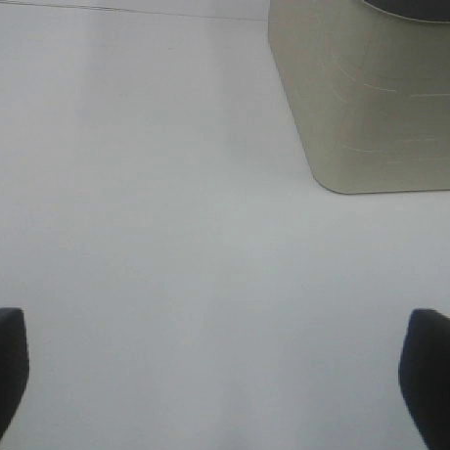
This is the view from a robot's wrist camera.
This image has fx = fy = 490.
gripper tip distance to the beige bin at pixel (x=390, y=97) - 311mm
